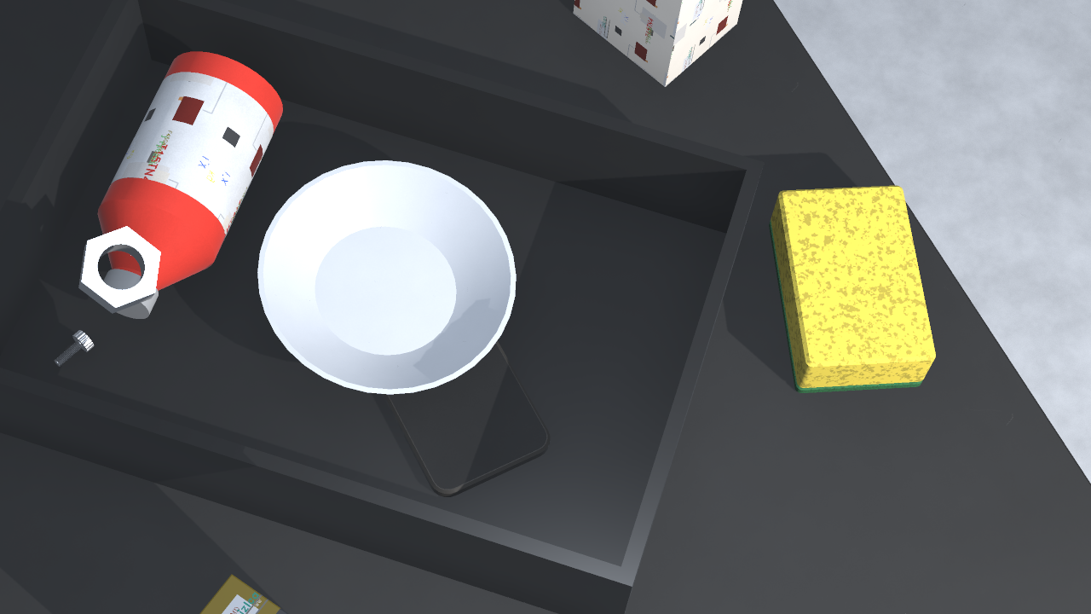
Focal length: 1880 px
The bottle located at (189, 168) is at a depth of 102.7 centimeters.
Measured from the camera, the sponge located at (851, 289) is 105.2 centimeters away.
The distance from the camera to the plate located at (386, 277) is 106.0 centimeters.
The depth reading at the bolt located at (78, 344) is 104.0 centimeters.
